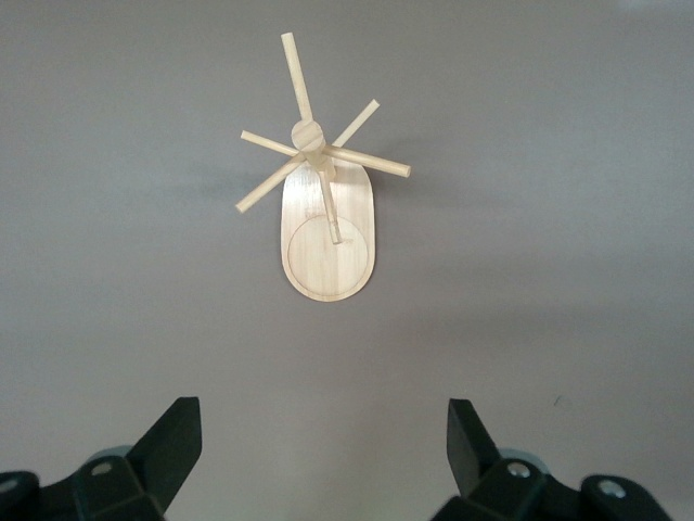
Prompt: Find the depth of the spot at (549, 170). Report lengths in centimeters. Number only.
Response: 62

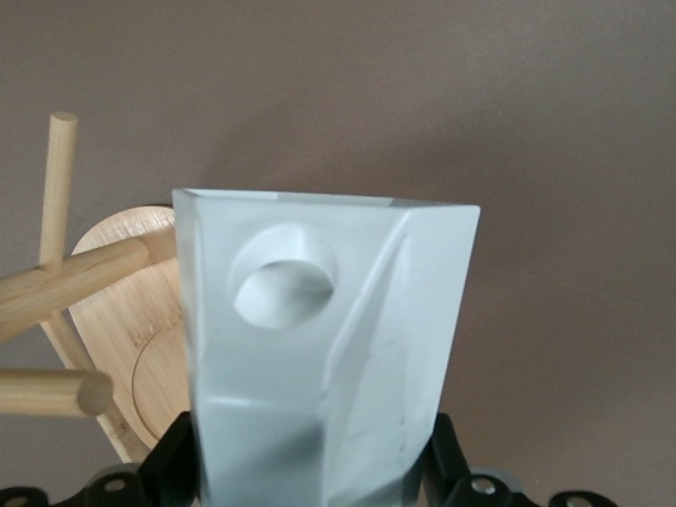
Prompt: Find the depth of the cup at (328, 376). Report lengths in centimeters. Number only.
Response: 11

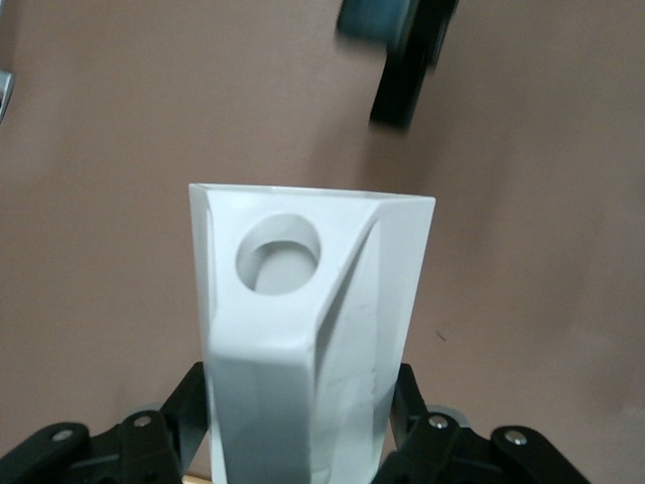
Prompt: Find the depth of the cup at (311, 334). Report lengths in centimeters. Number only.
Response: 10

